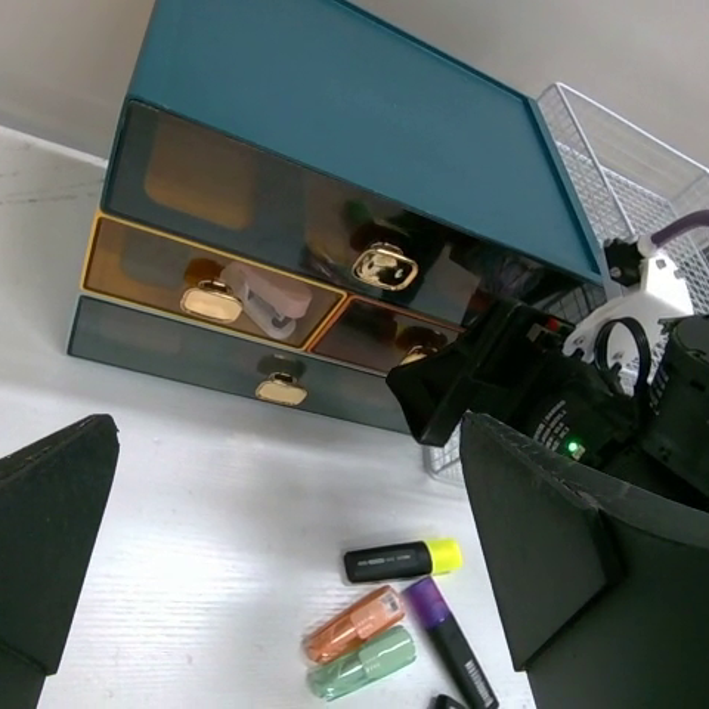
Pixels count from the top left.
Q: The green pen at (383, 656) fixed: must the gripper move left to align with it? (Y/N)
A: N
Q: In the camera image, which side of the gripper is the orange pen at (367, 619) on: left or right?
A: right
